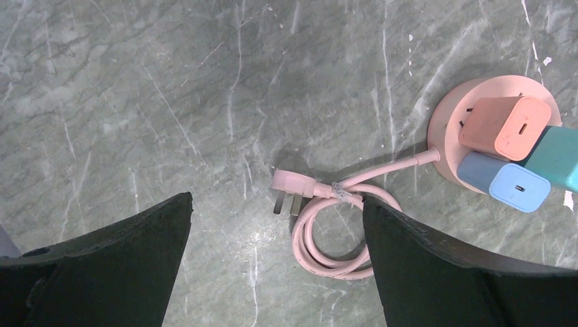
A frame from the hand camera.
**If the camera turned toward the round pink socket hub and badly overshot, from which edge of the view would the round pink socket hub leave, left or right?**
left

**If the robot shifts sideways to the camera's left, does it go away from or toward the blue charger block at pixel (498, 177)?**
away from

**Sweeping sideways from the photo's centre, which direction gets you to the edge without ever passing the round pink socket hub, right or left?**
left

